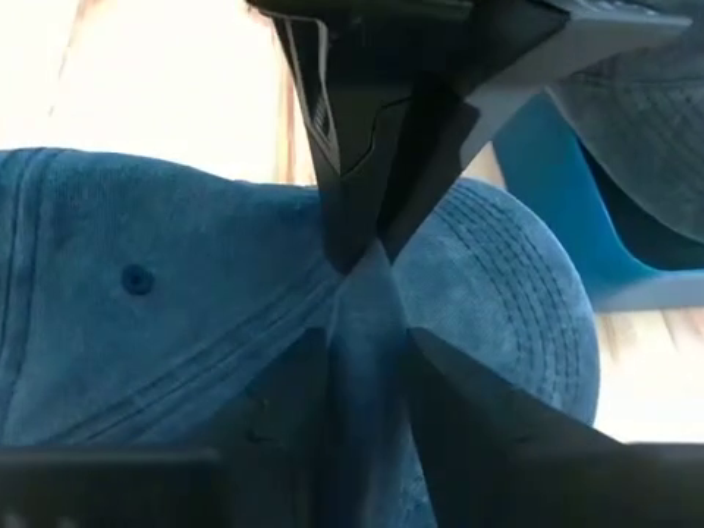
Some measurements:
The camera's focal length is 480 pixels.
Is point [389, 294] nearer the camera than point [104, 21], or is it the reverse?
point [389, 294]

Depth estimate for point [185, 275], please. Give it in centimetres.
about 11.6 centimetres

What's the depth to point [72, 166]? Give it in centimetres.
about 11.3 centimetres

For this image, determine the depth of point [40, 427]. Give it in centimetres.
about 10.1 centimetres

